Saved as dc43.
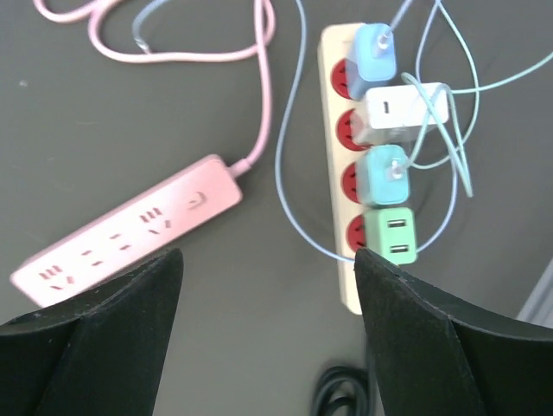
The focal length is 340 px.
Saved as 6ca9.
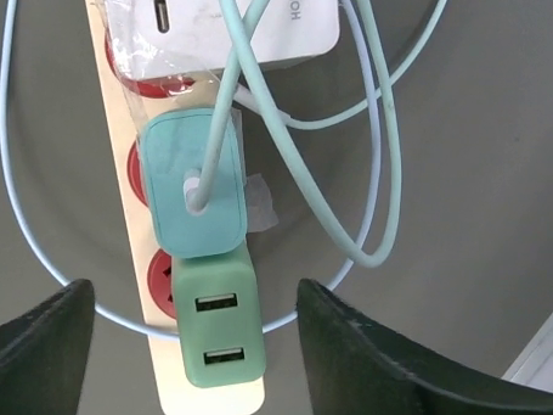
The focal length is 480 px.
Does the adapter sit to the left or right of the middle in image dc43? right
